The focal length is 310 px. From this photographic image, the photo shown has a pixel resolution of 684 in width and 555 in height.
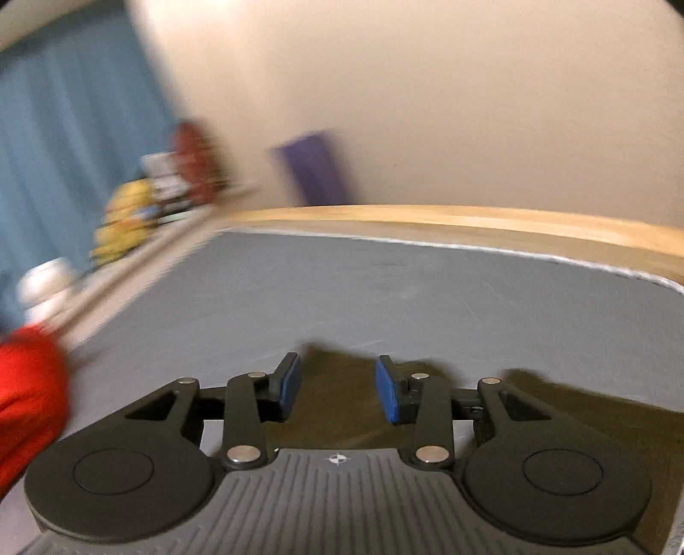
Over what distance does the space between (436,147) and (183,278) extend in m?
0.999

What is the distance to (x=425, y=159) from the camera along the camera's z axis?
3.280 ft

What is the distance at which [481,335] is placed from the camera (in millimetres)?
391

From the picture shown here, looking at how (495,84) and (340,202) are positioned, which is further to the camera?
(340,202)

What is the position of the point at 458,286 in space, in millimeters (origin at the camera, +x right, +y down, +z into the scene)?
(184, -4, 487)

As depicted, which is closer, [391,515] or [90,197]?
[391,515]

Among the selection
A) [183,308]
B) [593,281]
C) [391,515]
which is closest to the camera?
[391,515]

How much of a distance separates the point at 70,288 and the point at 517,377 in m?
1.566

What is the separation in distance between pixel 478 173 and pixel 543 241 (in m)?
0.574

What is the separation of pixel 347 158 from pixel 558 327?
1.073 metres

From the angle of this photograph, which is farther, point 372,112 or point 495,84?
point 372,112

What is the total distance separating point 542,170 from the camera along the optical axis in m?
0.740

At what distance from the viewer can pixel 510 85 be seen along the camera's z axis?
0.653 m

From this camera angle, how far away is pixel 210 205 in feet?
4.402

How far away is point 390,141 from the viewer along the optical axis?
104.6cm

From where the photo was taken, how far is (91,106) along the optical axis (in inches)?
51.41

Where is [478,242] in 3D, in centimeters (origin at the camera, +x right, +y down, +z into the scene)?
(23.4, -7.8, 51.7)

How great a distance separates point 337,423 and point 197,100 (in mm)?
1432

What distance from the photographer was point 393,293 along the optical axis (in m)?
0.551

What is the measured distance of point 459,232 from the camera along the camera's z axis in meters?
0.537

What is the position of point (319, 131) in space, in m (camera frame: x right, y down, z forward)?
(-0.089, -0.644, 1.221)

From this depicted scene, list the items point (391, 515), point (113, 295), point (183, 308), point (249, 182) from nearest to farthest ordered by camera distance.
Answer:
point (391, 515) → point (183, 308) → point (113, 295) → point (249, 182)

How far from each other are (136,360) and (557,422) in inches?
36.02
